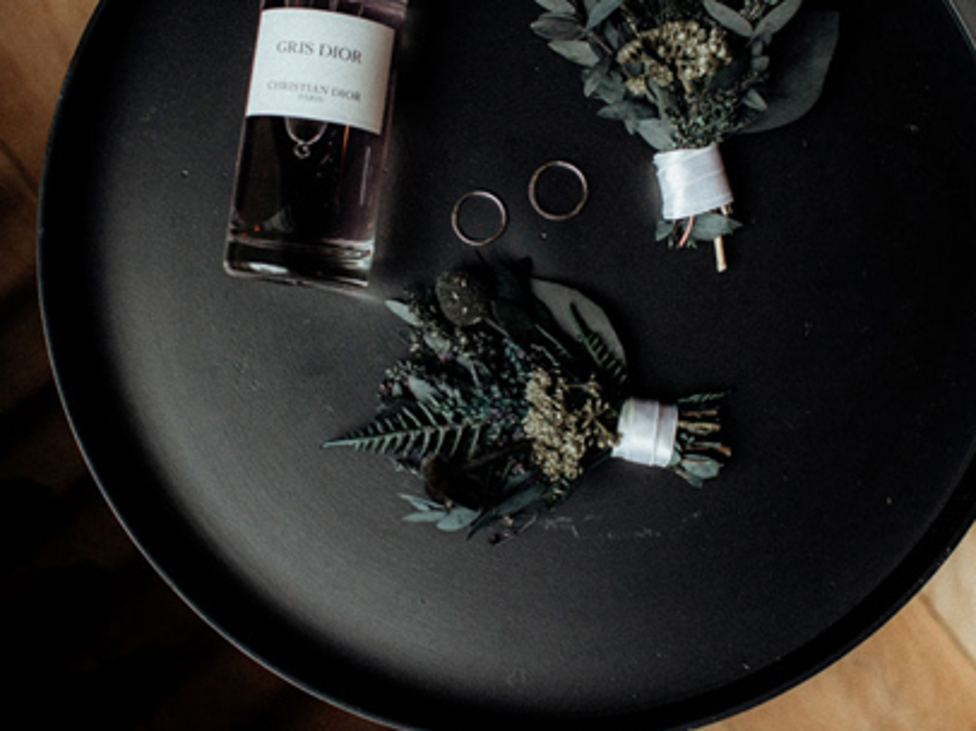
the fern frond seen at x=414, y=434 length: 62 mm.
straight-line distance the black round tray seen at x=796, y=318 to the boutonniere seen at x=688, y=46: 121 mm.
